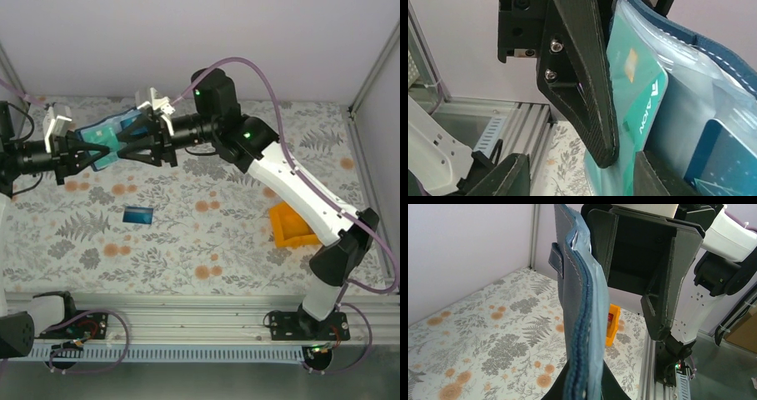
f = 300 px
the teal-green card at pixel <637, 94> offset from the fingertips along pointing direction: 18 mm
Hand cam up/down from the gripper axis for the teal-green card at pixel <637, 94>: up
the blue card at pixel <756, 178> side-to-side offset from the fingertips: right: 34 mm
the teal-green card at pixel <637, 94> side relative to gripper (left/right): right
